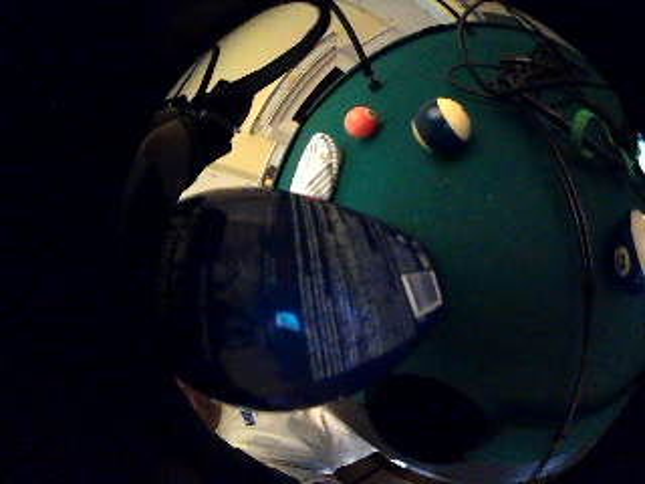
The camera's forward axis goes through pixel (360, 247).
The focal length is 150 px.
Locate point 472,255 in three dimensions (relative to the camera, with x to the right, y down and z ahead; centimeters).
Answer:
(9.3, 0.6, 10.9)

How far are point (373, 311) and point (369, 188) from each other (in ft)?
0.636

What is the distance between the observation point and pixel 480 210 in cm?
10.7

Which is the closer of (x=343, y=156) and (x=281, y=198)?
(x=281, y=198)

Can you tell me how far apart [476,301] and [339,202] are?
9.99 inches

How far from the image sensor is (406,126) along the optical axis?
0.604 feet

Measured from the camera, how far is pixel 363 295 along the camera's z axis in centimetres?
6.6

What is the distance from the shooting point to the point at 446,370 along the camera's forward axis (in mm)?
100

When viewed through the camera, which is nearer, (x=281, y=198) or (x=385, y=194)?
(x=281, y=198)

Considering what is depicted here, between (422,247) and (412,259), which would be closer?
(412,259)

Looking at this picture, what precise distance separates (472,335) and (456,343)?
0.016m

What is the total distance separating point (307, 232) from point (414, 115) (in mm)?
246

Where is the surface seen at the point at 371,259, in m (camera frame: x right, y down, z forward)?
(0.006, 0.006, 0.083)

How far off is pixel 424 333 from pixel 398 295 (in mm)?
41

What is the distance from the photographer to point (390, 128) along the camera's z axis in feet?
0.690

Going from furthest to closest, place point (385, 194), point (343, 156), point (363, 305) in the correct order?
point (343, 156)
point (385, 194)
point (363, 305)

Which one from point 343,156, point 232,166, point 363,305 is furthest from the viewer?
point 232,166

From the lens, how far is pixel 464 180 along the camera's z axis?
120mm

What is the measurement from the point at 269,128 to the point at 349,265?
3.001 metres

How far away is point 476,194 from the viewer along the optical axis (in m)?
0.111

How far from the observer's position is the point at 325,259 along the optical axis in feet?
0.209

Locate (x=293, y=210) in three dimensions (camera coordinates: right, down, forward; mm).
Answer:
(-33, -18, 69)

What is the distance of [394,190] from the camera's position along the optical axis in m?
0.185
